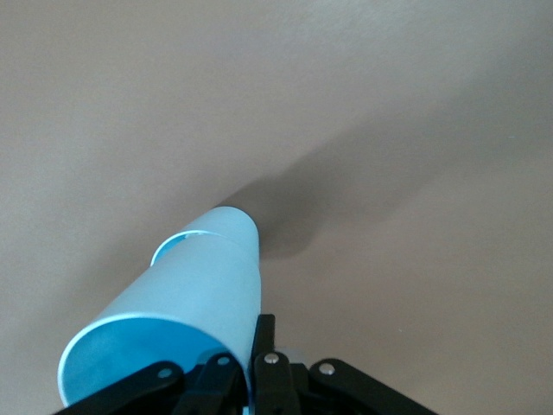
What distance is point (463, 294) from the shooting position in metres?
0.305

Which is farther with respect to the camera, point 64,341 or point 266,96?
point 64,341

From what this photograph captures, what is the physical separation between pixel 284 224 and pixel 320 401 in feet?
0.645

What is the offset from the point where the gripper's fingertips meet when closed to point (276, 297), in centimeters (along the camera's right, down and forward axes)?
(0.8, 2.6, 15.7)

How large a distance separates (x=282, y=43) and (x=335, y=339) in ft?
0.892

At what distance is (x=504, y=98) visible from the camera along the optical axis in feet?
0.820

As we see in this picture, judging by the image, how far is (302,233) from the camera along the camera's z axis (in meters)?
0.298

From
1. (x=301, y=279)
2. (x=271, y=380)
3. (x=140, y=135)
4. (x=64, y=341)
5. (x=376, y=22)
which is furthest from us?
(x=64, y=341)

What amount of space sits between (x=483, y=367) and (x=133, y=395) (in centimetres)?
35.1

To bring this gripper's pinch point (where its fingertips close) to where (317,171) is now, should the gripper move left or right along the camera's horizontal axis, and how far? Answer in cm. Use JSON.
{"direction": "right", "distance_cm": 4.3}

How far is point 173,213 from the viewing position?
30.1 centimetres

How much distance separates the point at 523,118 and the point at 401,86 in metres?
0.097

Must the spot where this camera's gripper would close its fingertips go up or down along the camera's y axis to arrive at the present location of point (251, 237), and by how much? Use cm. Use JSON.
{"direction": "up", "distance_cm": 3.9}

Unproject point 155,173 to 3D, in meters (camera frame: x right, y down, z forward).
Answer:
(-0.107, -0.031, 0.291)

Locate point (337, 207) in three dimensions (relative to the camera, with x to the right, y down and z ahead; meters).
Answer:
(0.050, -0.002, 0.288)

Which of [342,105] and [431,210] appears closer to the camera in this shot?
[342,105]

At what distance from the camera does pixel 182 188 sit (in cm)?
29.3

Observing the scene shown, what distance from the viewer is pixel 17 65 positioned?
272mm

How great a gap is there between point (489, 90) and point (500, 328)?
0.712 feet

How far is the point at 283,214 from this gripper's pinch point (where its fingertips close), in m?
0.142

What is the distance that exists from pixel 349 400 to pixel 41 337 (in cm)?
39.0

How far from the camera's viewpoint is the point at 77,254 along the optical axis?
1.049 ft

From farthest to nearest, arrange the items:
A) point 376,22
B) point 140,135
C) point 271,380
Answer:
point 140,135
point 376,22
point 271,380

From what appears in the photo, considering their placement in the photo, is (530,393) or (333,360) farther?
(530,393)

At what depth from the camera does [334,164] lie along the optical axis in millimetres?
277

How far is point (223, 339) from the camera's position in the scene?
0.377 feet

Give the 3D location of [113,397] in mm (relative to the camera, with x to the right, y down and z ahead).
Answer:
(-48, 55, 97)
